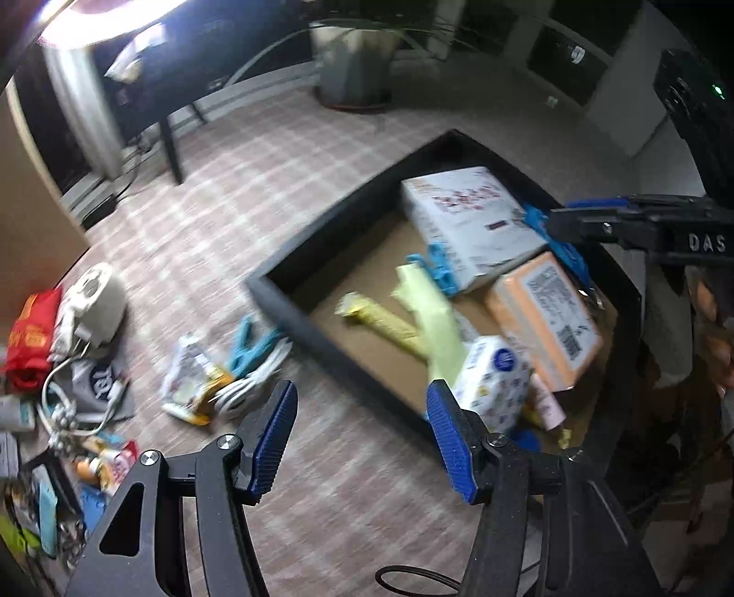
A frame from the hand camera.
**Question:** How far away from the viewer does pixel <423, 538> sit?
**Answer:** 0.18 metres.

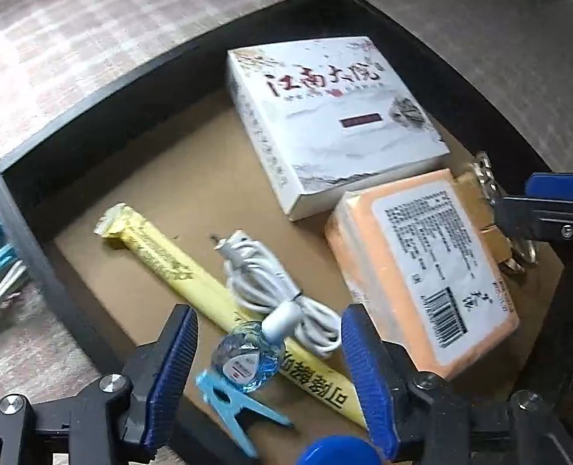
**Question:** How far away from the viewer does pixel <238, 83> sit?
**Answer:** 0.22 metres.

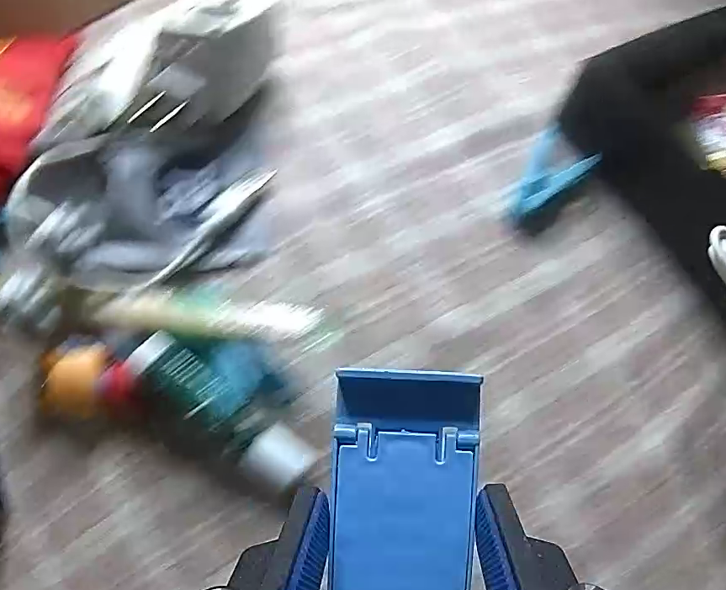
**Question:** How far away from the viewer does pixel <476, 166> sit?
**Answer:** 0.24 metres.

